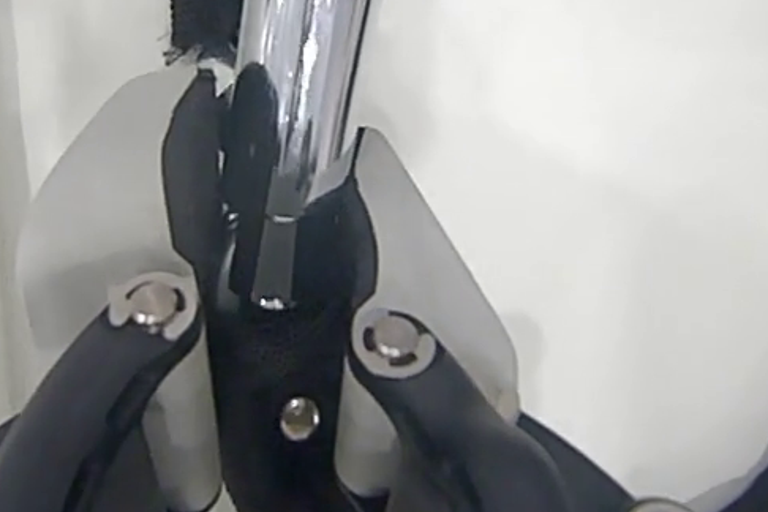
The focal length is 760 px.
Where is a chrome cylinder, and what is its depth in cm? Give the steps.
Position in the image: (305, 13)
Opposite edges: (233, 122), (347, 143)
Span in the image = √((347 - 233)² + (143 - 122)²) = 116 px
Actual span ≈ 1.7 cm
Depth = focal length × actual span / span in the image = 760 × 1.7 / 116 = 11.1 cm
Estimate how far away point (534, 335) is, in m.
0.141
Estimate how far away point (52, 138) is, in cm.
14.0
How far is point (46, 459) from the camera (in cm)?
7.0
